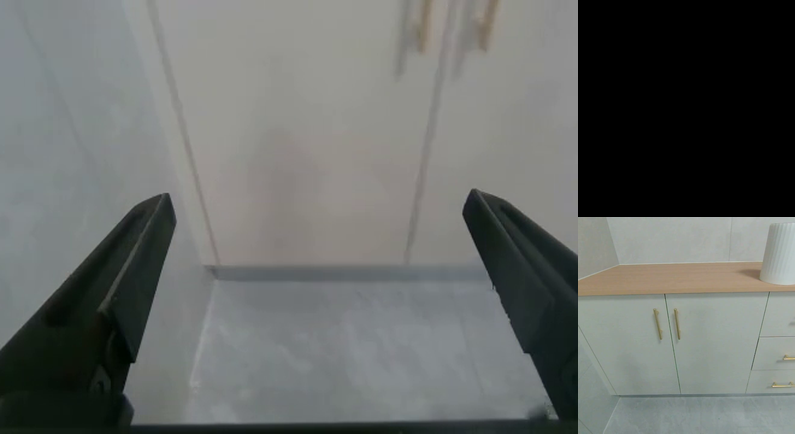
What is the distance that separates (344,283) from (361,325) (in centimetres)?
11.9

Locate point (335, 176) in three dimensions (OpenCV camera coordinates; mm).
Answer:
(82, -72, 698)

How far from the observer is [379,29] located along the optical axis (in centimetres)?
53.6

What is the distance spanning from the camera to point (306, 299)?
0.93m

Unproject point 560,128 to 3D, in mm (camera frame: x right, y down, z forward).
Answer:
(433, -141, 616)

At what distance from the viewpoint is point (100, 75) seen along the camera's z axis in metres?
0.53

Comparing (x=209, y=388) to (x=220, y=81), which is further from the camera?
(x=209, y=388)

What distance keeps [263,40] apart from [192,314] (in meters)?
0.55

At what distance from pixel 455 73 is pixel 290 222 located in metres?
0.39

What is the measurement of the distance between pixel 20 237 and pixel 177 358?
41.7 centimetres

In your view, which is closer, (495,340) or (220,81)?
(220,81)

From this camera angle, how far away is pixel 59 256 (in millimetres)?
456

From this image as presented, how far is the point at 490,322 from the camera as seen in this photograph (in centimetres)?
85.5

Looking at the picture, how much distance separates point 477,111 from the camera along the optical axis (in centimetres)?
60.4

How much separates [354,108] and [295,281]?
0.50 m

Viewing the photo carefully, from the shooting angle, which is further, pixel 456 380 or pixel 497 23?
pixel 456 380

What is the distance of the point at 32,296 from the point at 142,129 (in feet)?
1.01

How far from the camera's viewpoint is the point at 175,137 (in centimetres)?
67.2

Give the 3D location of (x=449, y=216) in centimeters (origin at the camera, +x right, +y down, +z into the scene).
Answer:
(30.7, -0.1, 74.5)

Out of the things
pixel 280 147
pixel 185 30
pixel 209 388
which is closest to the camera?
pixel 185 30

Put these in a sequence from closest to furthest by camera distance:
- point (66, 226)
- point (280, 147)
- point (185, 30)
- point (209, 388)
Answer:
point (66, 226) < point (185, 30) < point (280, 147) < point (209, 388)

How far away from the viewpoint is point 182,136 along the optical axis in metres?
0.67

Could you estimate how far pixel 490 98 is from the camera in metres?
0.59
